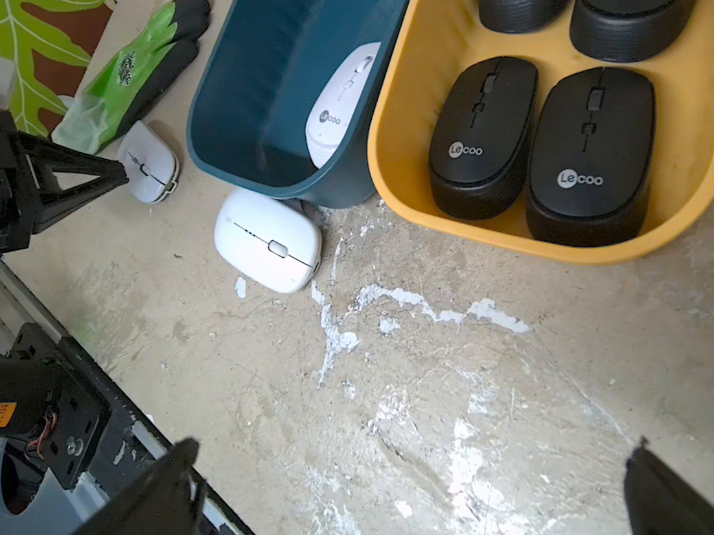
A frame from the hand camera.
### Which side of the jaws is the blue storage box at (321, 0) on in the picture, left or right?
Left.

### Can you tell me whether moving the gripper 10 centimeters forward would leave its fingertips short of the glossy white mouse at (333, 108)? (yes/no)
Yes.

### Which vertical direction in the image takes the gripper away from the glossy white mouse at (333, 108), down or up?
Down.

